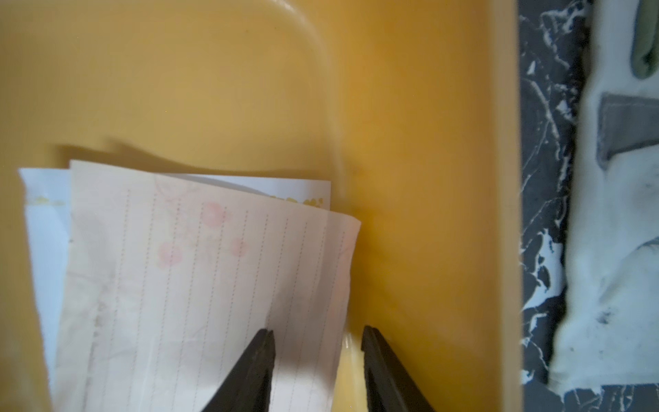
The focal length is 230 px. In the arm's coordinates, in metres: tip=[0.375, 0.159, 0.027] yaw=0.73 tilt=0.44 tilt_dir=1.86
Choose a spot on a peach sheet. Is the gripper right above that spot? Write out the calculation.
Peach sheet: at (199, 277)
Going straight down, the gripper lands at: (320, 338)
Offset right in the image ~ -0.046 m
Offset up in the image ~ 0.026 m
Image right, in the arm's axes = (cos(yaw), sin(yaw)) = (cos(0.73), sin(0.73)) = (0.745, 0.667)
Image up, in the arm's axes = (-sin(yaw), cos(yaw)) = (-0.667, 0.745)
Move = offset right * image right + offset up * image up = -0.046 * (0.745, 0.667) + 0.026 * (-0.667, 0.745) = (-0.052, -0.011) m
Goal = tip + move = (0.375, 0.159) + (-0.052, -0.011) = (0.323, 0.148) m
Distance to move = sqrt((-0.052)**2 + (-0.011)**2) = 0.053 m
Lined up (within 0.02 m)? 0.053 >= 0.02, so no
